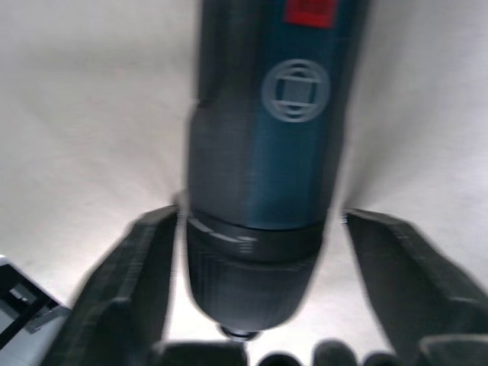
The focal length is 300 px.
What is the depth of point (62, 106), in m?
0.085
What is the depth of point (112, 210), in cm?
10.0
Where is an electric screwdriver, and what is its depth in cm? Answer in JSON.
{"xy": [277, 65], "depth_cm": 6.2}
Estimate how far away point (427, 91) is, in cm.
8.0
